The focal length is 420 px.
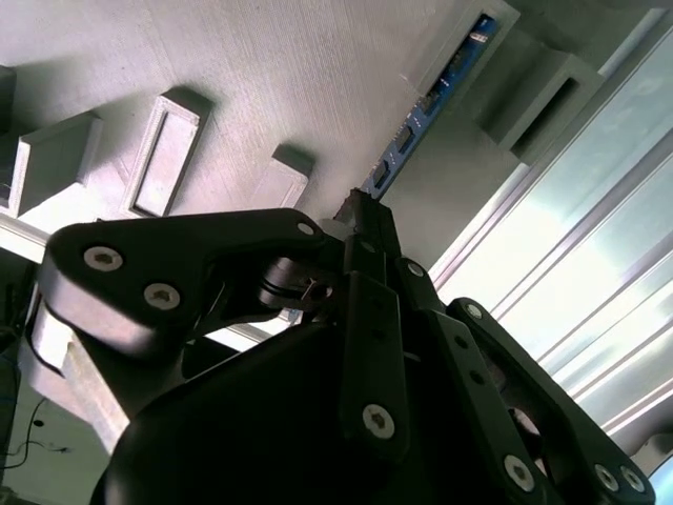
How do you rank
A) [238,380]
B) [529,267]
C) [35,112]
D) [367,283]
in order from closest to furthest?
[238,380]
[367,283]
[35,112]
[529,267]

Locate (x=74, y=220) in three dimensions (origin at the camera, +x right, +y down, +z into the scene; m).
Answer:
(-0.129, -0.014, 0.205)

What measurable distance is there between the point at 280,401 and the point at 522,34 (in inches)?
5.90

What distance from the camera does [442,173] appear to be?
0.579 feet

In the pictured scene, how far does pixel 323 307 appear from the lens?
106mm

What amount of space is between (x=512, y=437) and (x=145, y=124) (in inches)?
6.70

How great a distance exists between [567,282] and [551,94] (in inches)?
4.31

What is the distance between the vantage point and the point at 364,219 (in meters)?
0.142

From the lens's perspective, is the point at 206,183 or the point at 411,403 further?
the point at 206,183

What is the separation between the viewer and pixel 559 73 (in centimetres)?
13.2

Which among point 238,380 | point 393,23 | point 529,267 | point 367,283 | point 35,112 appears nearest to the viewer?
point 238,380

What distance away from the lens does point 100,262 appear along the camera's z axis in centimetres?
7.4

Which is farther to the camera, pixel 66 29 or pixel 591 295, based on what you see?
pixel 591 295

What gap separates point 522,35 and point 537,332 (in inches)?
5.96

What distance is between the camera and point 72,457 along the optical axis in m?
1.607

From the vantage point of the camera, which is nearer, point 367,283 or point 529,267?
point 367,283

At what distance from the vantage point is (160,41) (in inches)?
6.09

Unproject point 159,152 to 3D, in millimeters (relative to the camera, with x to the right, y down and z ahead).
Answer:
(-71, -39, 167)

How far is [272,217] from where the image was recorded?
0.373 feet

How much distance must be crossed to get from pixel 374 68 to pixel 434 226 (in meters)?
0.073

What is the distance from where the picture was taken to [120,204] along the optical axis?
192 mm

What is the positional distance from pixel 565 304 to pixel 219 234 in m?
0.191

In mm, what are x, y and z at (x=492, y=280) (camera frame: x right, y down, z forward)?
(79, 16, 209)
